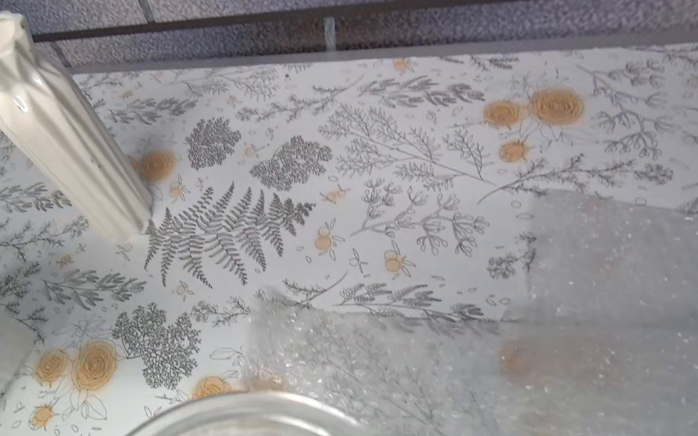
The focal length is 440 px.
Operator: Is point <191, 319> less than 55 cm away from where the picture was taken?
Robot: Yes.
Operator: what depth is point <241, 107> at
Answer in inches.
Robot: 18.0 in.
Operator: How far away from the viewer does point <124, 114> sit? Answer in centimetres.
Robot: 46.4 cm.
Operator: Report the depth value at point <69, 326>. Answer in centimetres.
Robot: 33.3 cm.
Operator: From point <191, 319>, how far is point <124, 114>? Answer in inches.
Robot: 10.2 in.
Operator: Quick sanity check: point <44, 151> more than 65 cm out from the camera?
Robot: No.
